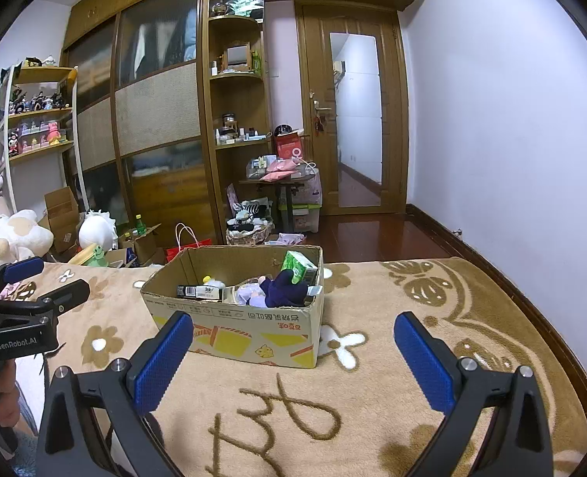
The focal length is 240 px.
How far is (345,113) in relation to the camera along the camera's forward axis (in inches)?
69.08

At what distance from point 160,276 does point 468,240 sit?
1591mm

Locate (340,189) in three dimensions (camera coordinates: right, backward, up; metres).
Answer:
(0.411, -2.032, 0.423)

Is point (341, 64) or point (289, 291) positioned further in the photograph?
point (341, 64)

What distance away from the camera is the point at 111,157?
1232 mm

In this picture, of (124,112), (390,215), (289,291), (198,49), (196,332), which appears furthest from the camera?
(390,215)

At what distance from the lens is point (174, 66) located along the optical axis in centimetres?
102.6

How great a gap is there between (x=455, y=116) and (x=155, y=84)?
1.899 meters

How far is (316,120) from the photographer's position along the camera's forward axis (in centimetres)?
172.7

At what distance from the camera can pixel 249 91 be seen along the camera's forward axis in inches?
52.25

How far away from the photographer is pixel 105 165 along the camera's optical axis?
1.296 m

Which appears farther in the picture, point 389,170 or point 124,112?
point 389,170

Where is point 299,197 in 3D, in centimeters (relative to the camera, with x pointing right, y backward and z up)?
(3.8, -155.8, 26.7)

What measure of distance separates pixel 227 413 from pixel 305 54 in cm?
210.7

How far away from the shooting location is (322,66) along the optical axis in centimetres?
154.9

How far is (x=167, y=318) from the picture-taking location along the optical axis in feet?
0.932

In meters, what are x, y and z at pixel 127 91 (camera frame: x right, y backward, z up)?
(-1.070, -1.051, 0.963)

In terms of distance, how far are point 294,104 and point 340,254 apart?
1.194 m

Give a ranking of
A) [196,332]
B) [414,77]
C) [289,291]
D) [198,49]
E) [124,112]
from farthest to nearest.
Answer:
[414,77], [124,112], [198,49], [196,332], [289,291]

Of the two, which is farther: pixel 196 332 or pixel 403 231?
pixel 403 231

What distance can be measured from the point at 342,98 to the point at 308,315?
195.1cm

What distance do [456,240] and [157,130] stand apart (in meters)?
2.044

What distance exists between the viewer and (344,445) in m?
0.172
